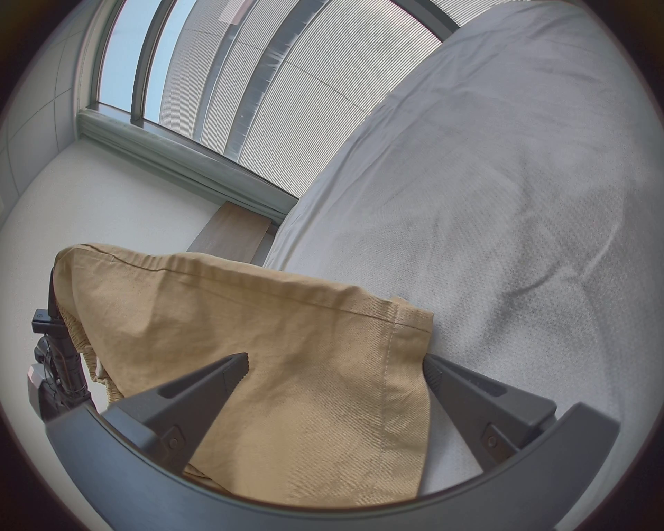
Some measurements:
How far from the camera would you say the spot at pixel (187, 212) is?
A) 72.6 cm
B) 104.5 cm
B
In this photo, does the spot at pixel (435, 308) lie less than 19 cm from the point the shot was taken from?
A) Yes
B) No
A
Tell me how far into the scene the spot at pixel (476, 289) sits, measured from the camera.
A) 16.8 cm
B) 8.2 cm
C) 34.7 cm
B
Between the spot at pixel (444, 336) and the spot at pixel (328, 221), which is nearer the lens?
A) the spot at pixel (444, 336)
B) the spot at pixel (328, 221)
A
